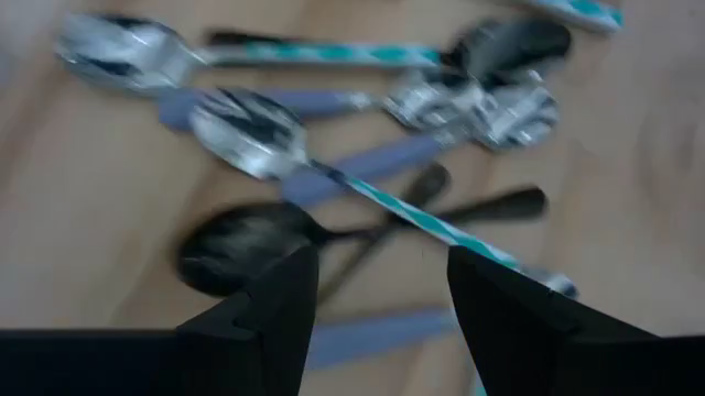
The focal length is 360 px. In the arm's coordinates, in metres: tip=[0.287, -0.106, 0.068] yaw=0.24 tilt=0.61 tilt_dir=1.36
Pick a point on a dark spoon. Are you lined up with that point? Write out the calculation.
Dark spoon: at (250, 235)
Spot straight below the gripper: (336, 266)
Offset right in the picture ≈ -0.041 m
Offset up in the picture ≈ 0.013 m
Picture right, in the arm's axes = (cos(yaw), sin(yaw)) = (cos(0.24), sin(0.24)) = (0.971, 0.238)
Picture up, in the arm's axes = (-sin(yaw), cos(yaw)) = (-0.238, 0.971)
Move = offset right × picture right + offset up × picture up = -0.041 × (0.971, 0.238) + 0.013 × (-0.238, 0.971) = (-0.043, 0.003) m
New position = tip + move = (0.287, -0.106) + (-0.043, 0.003) = (0.244, -0.103) m
Length of the move = √((-0.043)² + 0.003²) = 0.043 m
Lined up (within 0.02 m)? 0.043 ≥ 0.02, so no
